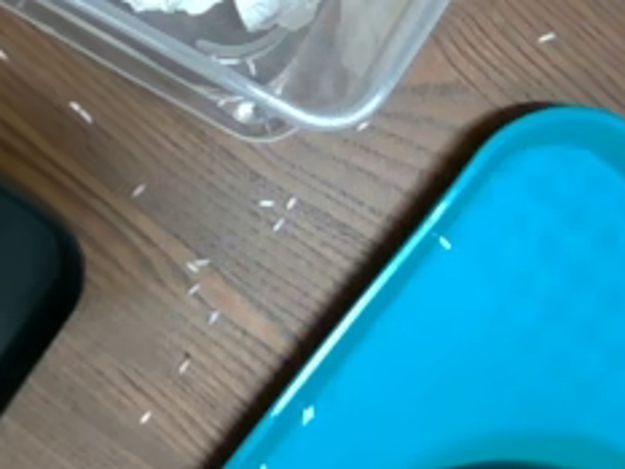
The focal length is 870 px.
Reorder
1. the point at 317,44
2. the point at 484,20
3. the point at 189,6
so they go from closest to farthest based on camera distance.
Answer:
the point at 189,6, the point at 317,44, the point at 484,20

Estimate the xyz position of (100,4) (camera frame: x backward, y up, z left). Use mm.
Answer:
(-231, 63, 58)

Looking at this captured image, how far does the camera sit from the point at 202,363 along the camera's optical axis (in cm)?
35.1

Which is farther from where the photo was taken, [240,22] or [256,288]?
[256,288]

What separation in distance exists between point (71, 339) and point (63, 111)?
9.0 centimetres

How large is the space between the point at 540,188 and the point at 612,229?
0.036 m

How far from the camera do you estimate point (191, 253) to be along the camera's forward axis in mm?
345

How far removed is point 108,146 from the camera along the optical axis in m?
0.332

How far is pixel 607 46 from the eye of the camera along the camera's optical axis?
0.377 metres

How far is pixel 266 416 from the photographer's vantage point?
35.0 cm

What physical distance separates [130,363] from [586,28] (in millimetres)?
229

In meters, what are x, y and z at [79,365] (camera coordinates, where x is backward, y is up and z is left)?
(-0.339, -0.052, 0.093)

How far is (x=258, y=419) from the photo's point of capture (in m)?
0.359

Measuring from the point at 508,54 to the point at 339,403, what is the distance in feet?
0.513

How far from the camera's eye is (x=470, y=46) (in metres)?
0.363

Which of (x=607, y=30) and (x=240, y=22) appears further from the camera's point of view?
(x=607, y=30)

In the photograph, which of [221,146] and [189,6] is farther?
[221,146]

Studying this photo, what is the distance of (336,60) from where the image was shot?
343mm

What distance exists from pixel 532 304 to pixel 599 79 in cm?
9.6

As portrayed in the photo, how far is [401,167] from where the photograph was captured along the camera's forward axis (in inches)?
14.23

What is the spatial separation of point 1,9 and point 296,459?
0.702 ft

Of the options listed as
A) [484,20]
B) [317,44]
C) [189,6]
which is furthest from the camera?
[484,20]

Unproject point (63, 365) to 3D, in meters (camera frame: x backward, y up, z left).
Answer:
(-0.337, -0.052, 0.099)
